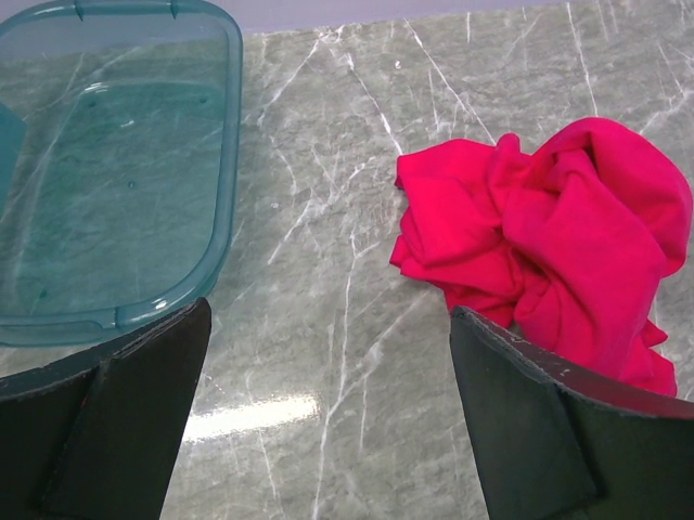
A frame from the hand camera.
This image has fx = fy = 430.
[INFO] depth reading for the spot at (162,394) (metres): 0.112
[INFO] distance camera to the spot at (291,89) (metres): 0.509
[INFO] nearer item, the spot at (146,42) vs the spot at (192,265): spot at (192,265)
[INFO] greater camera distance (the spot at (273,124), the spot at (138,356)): spot at (273,124)
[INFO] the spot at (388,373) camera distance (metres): 0.364
